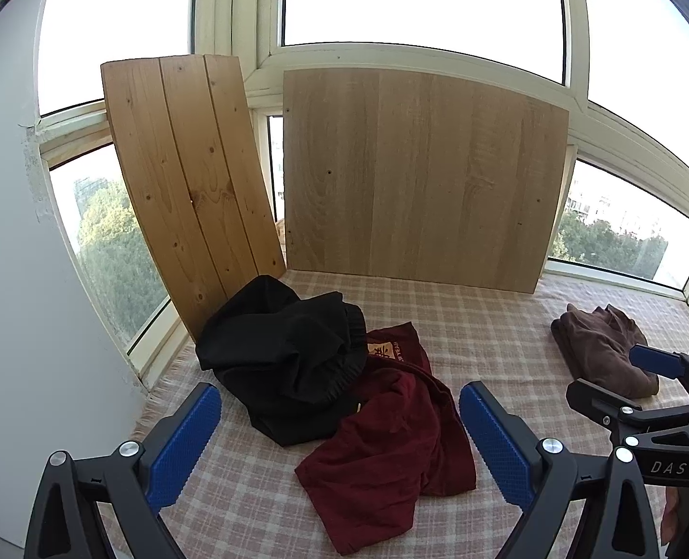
**Question:** How far away does the checked counter seen at x=489, y=328 sit from the point where this was shot, in millimetres? A rough figure will do.
**Answer:** 457 mm

**Question:** Judging by depth only, is the crumpled maroon shirt seen at x=393, y=458 nearer to the viewer than the spot at x=209, y=261? (Y/N)
**Answer:** Y

**Question:** Quick one: depth of the black garment seen at x=287, y=357, in millimetres? A rough figure will do.
**Answer:** 297 mm

**Question:** Of the spot at x=535, y=179 and the spot at x=148, y=234, which is a longer way from the camera?
**Answer:** The spot at x=535, y=179

**Question:** Which has more distance from the camera: the spot at x=311, y=351 or the spot at x=447, y=331?
**Answer:** The spot at x=447, y=331

**Question:** How far is the spot at x=340, y=530 from where the picture was taken, in millimetres? A rough figure will do.
**Answer:** 212 mm

